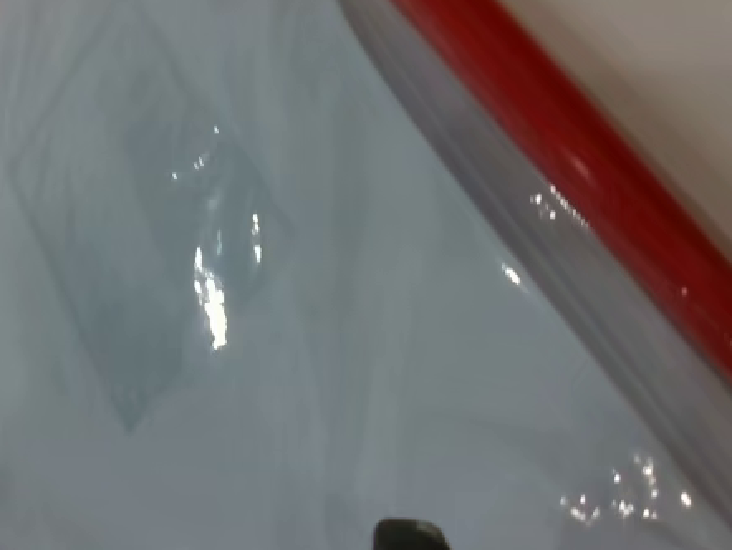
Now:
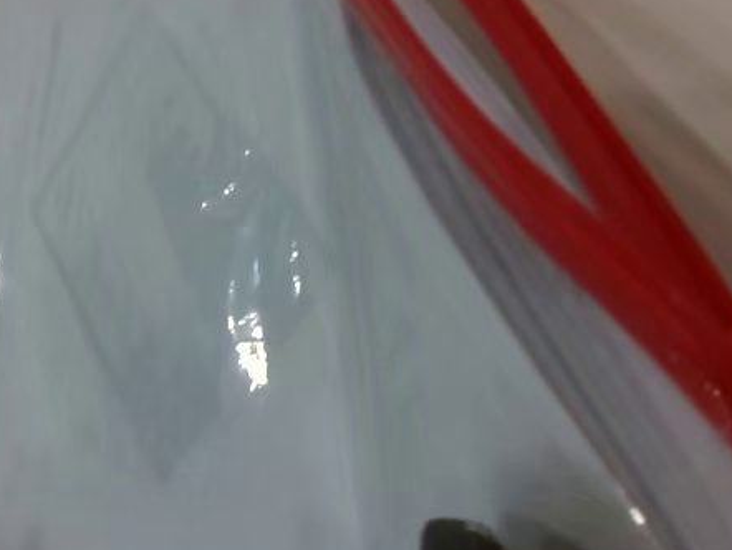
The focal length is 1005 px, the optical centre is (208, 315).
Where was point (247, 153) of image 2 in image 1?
[217, 130]
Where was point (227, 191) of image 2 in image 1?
[197, 165]
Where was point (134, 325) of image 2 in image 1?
[105, 283]
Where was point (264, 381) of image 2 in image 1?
[223, 342]
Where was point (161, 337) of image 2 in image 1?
[129, 295]
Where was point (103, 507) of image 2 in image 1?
[70, 450]
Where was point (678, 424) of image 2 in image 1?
[578, 382]
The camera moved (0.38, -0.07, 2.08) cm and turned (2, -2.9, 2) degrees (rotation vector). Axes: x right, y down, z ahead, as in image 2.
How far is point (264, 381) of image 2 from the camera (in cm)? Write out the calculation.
Same point in image 1: (223, 342)
Lens distortion: small
With the camera's turn undone = (223, 342) rotated by (-2, 2.9, -2) degrees = (276, 376)
Parallax in x = 276 − 264 = 12 px
Pixels from centre = 276 − 208 = 68 px
Depth = (focal length × move right − pixels from centre × move ahead) ÷ parallax = (1005 × 0.38 − 68 × 2.08) ÷ 12 = (381.9 − 141.44) ÷ 12 = 240.46 ÷ 12 = 20.0 cm
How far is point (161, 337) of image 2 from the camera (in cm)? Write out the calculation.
Same point in image 1: (129, 295)
Lens distortion: small
With the camera's turn undone = (129, 295) rotated by (-2, 2.9, -2) degrees = (180, 332)
Parallax in x = 180 − 161 = 19 px
Pixels from centre = 180 − 208 = -28 px
Depth = (focal length × move right − pixels from centre × move ahead) ÷ parallax = (1005 × 0.38 − (-28) × 2.08) ÷ 19 = (381.9 − (-58.24)) ÷ 19 = 440.14 ÷ 19 = 23.2 cm
